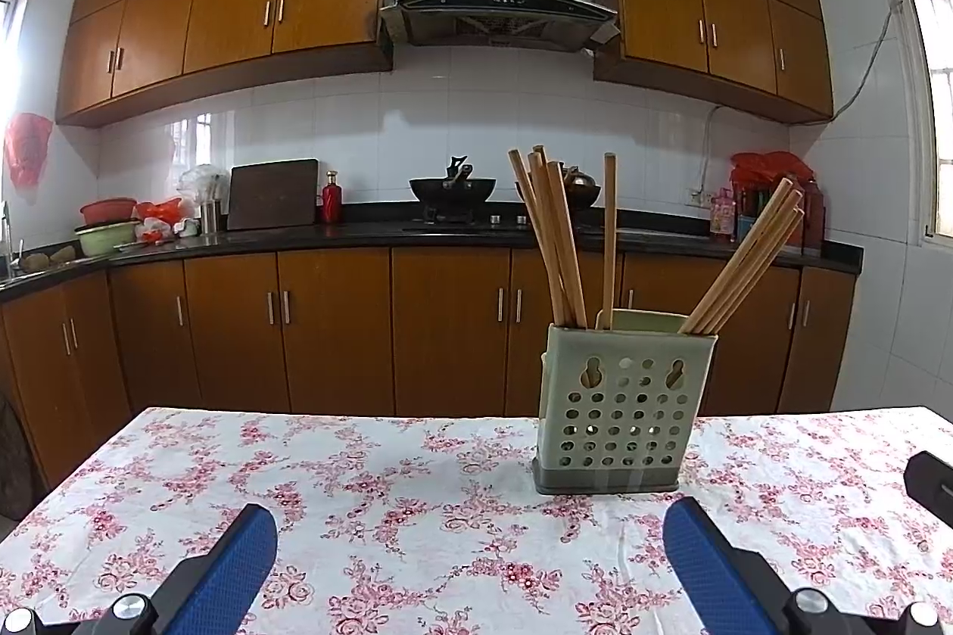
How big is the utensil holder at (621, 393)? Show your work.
Physical span: about 15.2 cm
Edge pixels: (615, 492), (632, 310)
Apparent span = sqrt((632 - 615)^2 + (492 - 310)^2) = 183 px
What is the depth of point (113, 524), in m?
0.27
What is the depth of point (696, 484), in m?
0.38
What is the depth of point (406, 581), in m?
0.27
